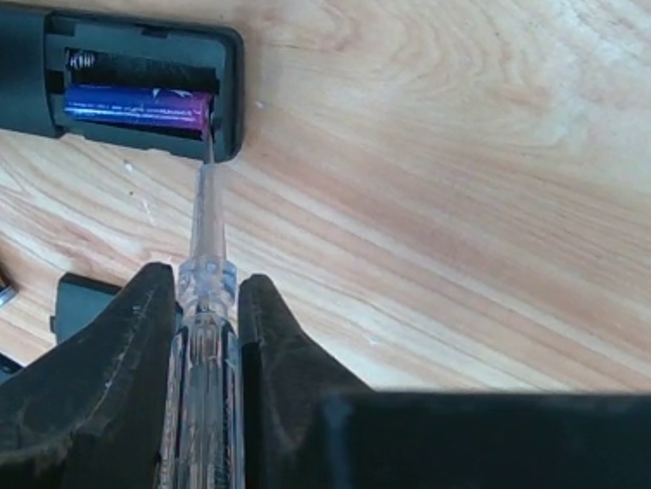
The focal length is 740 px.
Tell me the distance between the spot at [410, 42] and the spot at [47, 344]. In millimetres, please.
170 millimetres.
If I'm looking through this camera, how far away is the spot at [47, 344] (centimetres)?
26.5 centimetres.
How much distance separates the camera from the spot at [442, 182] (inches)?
8.0 inches.
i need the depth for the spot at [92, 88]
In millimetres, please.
202 millimetres.
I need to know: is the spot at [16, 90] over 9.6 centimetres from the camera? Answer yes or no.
Yes.
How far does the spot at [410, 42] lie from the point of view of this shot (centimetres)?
18.8 centimetres.
